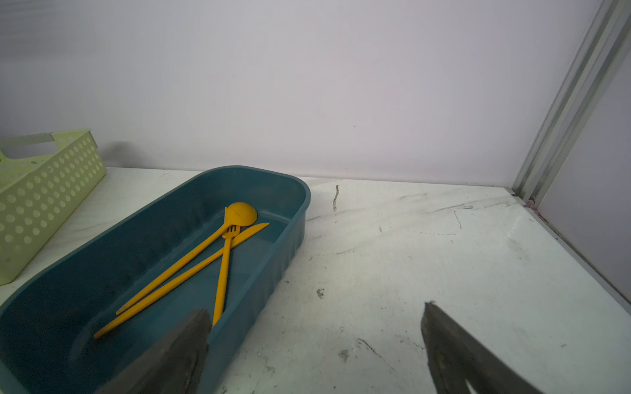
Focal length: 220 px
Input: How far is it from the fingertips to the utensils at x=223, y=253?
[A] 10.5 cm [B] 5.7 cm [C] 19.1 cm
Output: C
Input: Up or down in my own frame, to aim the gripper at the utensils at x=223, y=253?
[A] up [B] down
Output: B
